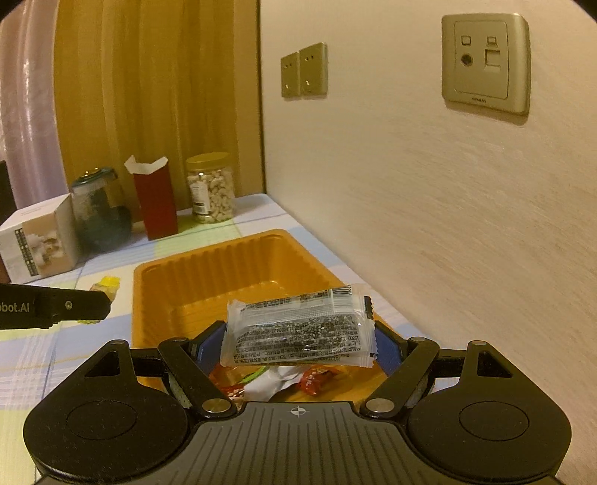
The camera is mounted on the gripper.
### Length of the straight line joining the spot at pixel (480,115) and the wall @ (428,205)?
About 0.11 meters

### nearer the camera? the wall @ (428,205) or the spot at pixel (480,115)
The spot at pixel (480,115)

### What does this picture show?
A black gripper holds a clear packet in front of an orange bin on a cloth-covered table, with jars and boxes behind it and a pale wall with sockets on the right.

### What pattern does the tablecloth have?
Plaid

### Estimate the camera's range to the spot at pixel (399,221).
About 0.30 meters

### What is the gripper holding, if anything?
It is holding a clear plastic packet with dark contents and printed text.

